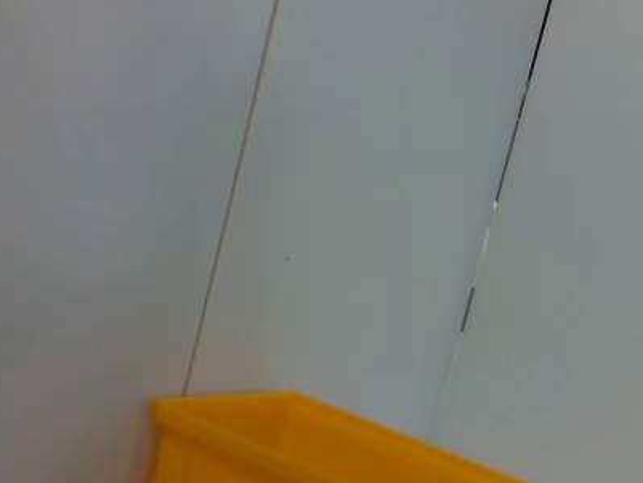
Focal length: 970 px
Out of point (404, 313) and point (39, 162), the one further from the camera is point (404, 313).
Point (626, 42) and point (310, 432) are 0.470m apart.
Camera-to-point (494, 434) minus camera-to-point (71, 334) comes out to 0.426m.
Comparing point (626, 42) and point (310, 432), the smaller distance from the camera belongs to point (310, 432).
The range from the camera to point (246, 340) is 0.640m.
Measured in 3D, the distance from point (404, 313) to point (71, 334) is 0.387m.
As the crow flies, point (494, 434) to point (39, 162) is 0.599m.
